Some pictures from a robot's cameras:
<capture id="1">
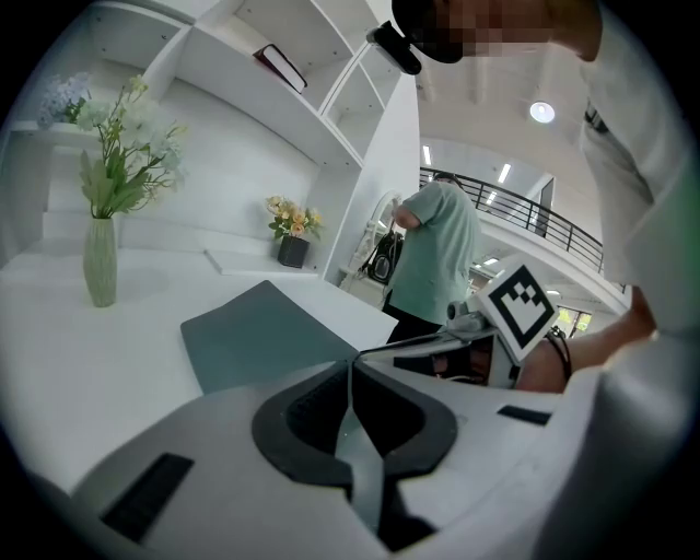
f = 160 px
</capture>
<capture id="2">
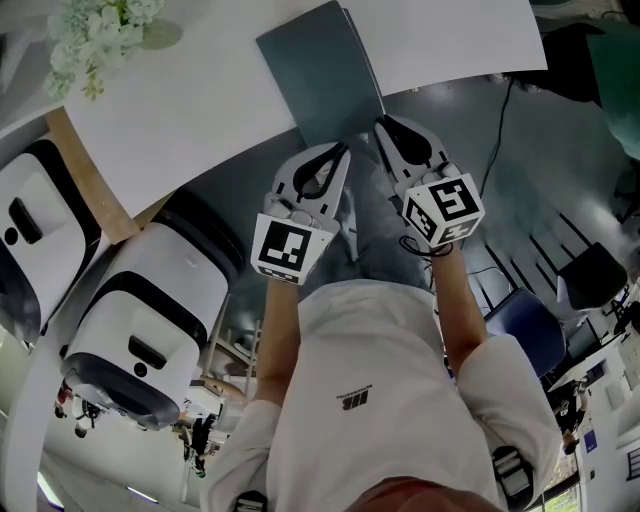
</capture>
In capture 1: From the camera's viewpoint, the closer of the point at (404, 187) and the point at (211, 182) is the point at (211, 182).
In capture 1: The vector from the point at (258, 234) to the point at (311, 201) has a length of 0.30 meters.
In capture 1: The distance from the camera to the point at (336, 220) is 0.69 meters.
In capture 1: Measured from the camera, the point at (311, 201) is 0.75 meters away.
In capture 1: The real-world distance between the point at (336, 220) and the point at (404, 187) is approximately 1.49 meters.
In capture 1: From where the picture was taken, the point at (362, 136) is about 0.60 meters away.
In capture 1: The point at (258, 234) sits 0.64 meters from the camera.
